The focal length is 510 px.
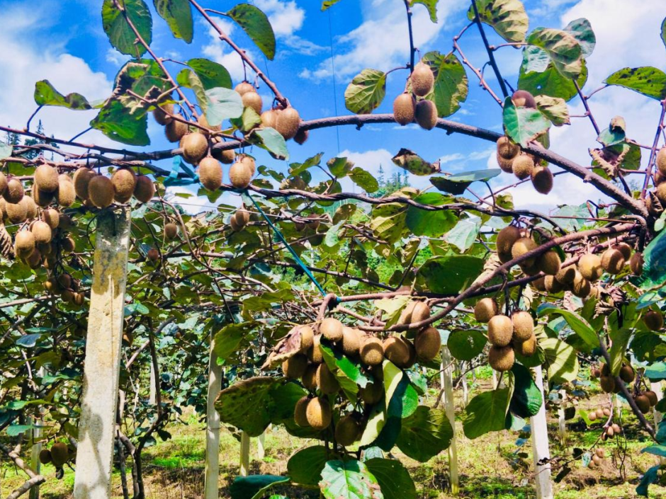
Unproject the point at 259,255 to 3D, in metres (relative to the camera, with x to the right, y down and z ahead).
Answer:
(-0.35, 0.03, 2.45)

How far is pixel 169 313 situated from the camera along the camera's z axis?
311 cm

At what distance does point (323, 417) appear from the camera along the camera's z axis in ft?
2.70

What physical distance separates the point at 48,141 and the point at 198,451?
8.92 m

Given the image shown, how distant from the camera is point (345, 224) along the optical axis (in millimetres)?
1899

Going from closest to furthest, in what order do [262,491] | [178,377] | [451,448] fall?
[262,491] → [451,448] → [178,377]

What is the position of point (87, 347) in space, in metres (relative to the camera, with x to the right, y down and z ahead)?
(-0.63, 0.25, 1.31)

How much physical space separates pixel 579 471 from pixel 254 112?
7.38 m

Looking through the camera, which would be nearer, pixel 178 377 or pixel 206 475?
pixel 206 475

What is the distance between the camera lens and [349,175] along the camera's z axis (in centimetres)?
173

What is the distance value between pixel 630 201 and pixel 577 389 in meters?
5.32

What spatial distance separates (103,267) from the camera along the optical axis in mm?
1348

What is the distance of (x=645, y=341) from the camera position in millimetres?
1344

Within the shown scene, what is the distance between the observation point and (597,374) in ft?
6.72

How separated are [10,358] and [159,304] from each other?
43.9 inches

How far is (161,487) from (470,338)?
23.3ft

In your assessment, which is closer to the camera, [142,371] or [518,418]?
[518,418]

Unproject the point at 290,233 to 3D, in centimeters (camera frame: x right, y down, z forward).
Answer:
(-20, -7, 242)

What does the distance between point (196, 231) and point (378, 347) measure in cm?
214

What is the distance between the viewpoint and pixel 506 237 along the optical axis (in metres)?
0.91

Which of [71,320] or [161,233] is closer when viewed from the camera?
[71,320]

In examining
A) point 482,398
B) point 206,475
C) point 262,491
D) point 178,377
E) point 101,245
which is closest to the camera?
point 262,491

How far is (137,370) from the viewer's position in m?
6.15
